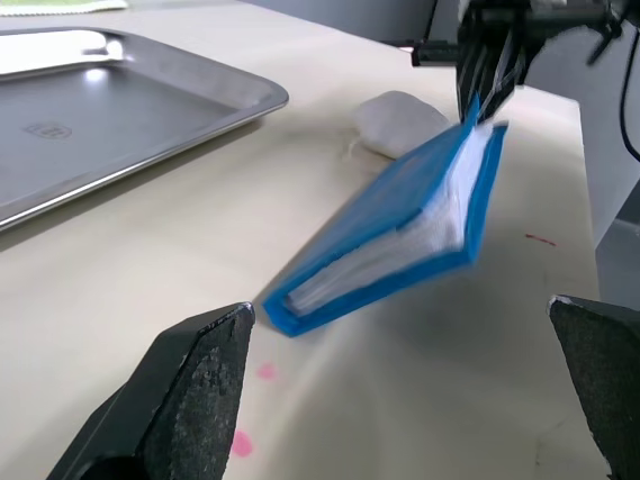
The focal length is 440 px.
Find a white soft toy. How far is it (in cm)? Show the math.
Position in the image: (399, 118)
Edges: (360, 142), (425, 103)
Span in pixels = sqrt((425 - 360)**2 + (142 - 103)**2) = 76 px
Real span ~ 6.1 cm
Distance from the camera = focal length * real span / span in pixels = 440 * 6.1 / 76 = 35.3 cm
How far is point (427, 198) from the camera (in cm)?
14.8
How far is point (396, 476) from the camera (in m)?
0.140
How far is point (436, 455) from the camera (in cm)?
14.8
